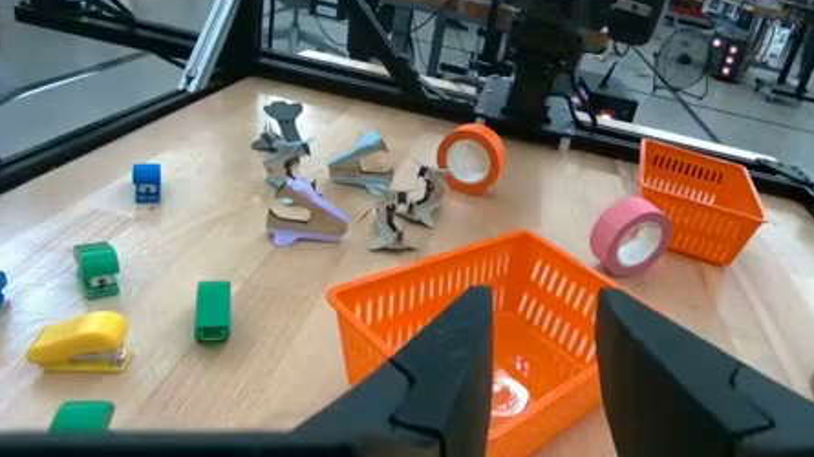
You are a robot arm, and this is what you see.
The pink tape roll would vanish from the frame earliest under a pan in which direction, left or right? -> Left
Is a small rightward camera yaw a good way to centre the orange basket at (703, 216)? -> Yes
